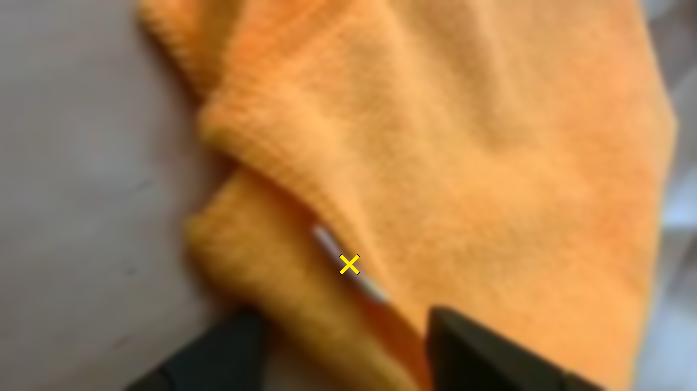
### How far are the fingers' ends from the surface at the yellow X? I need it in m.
~0.014 meters

